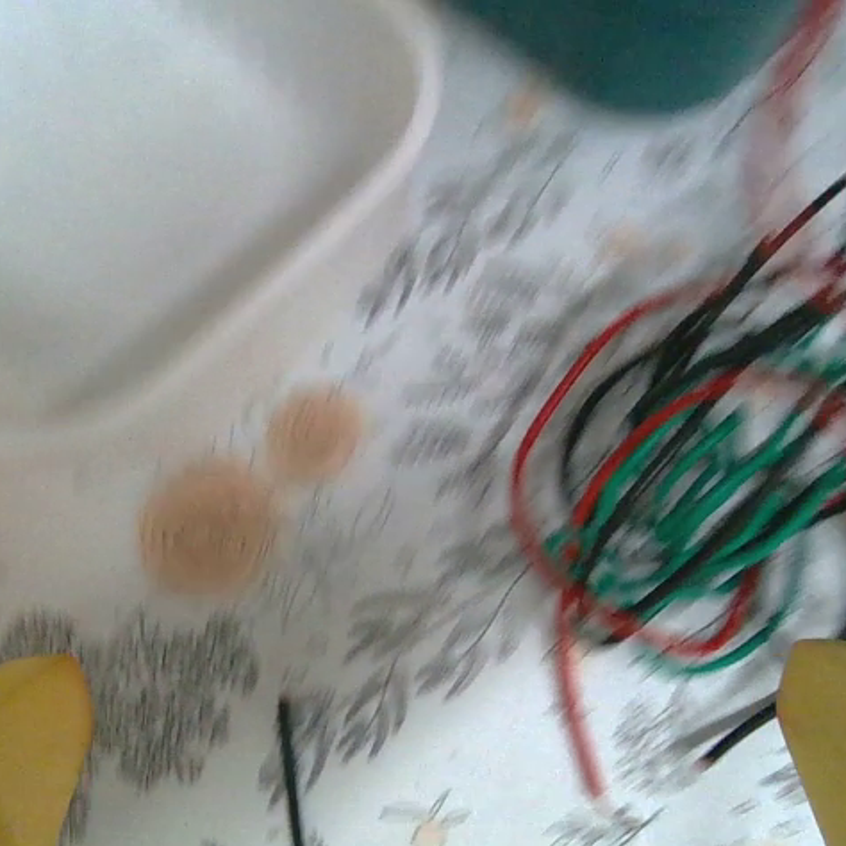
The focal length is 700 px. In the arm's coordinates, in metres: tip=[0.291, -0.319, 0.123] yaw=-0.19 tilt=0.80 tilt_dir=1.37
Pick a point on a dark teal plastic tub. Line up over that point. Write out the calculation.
Dark teal plastic tub: pixel (632, 54)
Going straight down, the gripper lands at: (427, 683)
Offset right in the image: about 0.065 m
Offset up in the image: about 0.177 m
Image right, in the arm's axes = (cos(yaw), sin(yaw)) = (cos(-0.19), sin(-0.19)) = (0.982, -0.189)
Image up, in the arm's axes = (-sin(yaw), cos(yaw)) = (0.189, 0.982)
Move = offset right * image right + offset up * image up = 0.065 * (0.982, -0.189) + 0.177 * (0.189, 0.982) = (0.097, 0.162) m
Goal = tip + move = (0.291, -0.319) + (0.097, 0.162) = (0.388, -0.157) m
Distance to move = sqrt(0.097^2 + 0.162^2) = 0.189 m
Lined up to begin with (within 0.02 m)? 0.189 >= 0.02, so no
